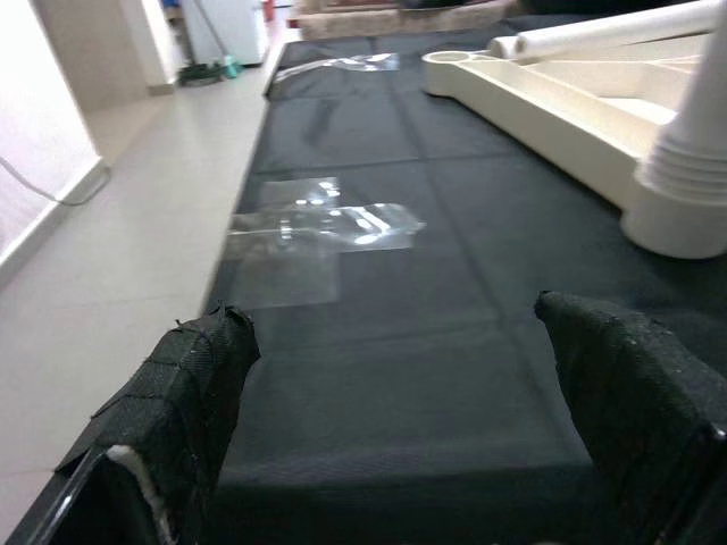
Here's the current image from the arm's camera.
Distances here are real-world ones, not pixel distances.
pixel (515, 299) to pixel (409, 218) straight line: 4 inches
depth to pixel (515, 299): 9 inches
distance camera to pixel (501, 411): 7 inches
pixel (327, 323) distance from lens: 9 inches
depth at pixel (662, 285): 9 inches
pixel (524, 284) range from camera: 9 inches
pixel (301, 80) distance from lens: 23 inches
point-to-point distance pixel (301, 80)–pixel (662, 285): 20 inches
